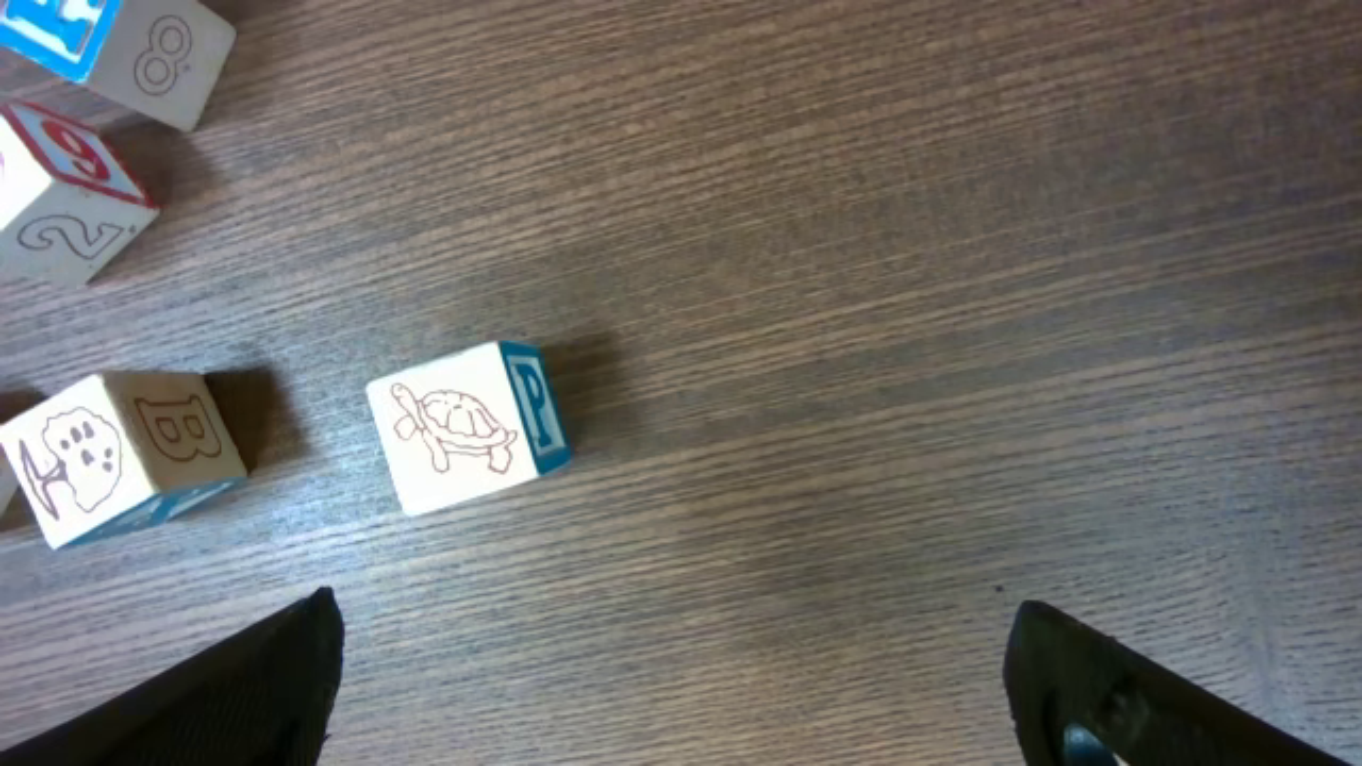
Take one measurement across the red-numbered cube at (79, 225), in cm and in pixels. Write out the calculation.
Physical size ≈ 4.0 cm
Endpoints: (79, 124), (79, 284)
Size in the image = 284 − 124 = 160 px
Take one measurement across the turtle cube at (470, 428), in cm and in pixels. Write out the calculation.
Physical size ≈ 2.9 cm
Endpoints: (447, 356), (490, 491)
Size in the image = √((490 − 447)² + (491 − 356)²) = 142 px
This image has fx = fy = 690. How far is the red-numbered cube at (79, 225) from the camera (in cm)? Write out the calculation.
Depth = focal length × physical size ÷ size in the image = 690 × 4.0 ÷ 160 = 17.2 cm
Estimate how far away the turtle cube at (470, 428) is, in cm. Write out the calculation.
Depth = focal length × physical size ÷ size in the image = 690 × 2.9 ÷ 142 = 14.1 cm
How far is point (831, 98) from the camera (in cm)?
16.5
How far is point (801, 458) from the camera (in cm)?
16.5
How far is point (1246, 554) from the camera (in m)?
0.16
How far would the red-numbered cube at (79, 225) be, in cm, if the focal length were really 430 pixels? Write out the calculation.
Depth = focal length × physical size ÷ size in the image = 430 × 4.0 ÷ 160 = 10.8 cm
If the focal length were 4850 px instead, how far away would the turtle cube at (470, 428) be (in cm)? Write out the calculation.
Depth = focal length × physical size ÷ size in the image = 4850 × 2.9 ÷ 142 = 99.0 cm
